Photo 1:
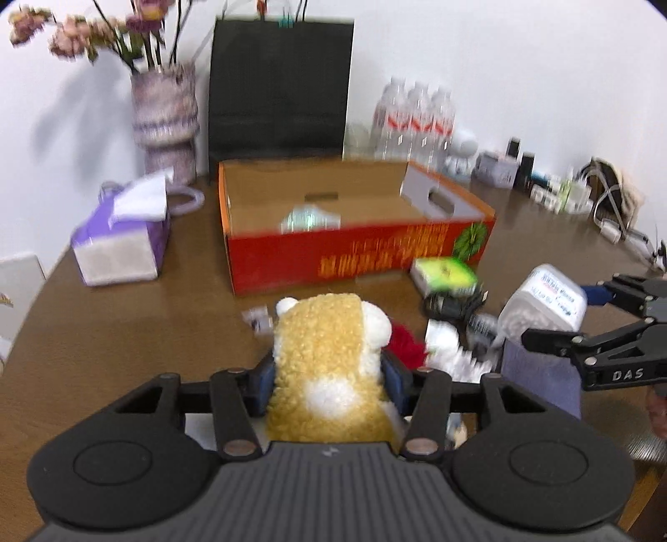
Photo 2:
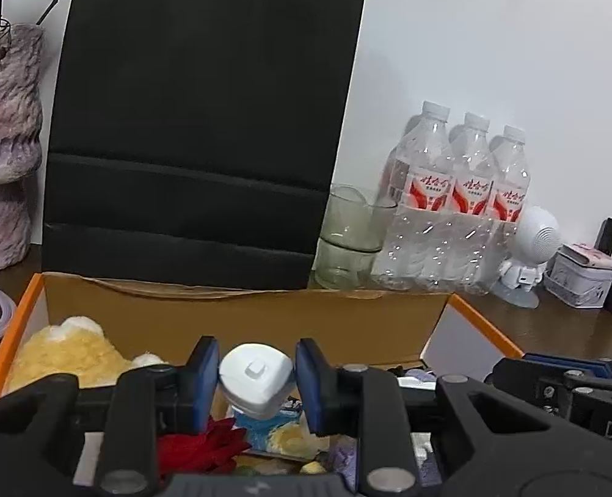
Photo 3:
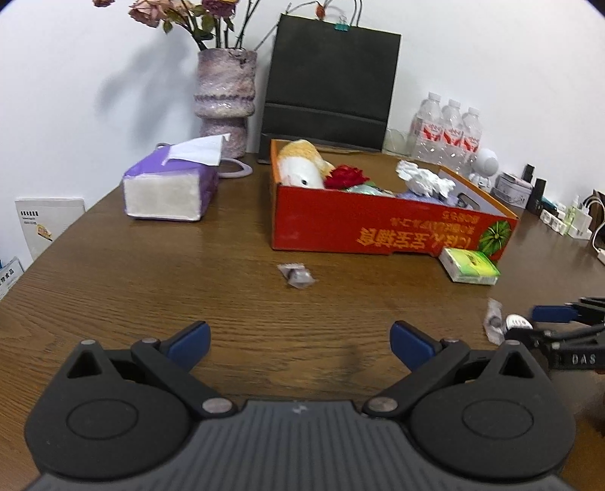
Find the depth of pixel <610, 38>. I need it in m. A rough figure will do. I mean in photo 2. 0.55 m
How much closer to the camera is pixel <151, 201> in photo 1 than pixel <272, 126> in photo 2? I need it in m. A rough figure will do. 0.07 m
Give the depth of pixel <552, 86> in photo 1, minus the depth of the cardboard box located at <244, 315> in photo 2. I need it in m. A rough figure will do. 0.33 m
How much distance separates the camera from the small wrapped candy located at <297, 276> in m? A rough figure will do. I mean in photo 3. 0.24 m
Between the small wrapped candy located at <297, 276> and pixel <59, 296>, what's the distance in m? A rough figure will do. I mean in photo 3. 0.23 m
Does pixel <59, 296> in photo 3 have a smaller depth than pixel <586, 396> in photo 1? yes
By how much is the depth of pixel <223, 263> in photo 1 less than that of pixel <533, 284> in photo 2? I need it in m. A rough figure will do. 0.27 m
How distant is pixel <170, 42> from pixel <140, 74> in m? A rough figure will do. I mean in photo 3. 0.11 m
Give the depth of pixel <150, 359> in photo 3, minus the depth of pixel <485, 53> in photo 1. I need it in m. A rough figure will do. -0.50 m
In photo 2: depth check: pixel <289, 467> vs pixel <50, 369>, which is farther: pixel <289, 467>
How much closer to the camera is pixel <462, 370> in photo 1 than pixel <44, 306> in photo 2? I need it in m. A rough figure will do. 0.09 m
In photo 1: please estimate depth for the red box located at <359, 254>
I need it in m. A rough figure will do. 0.32 m
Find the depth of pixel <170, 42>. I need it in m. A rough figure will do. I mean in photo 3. 0.49 m
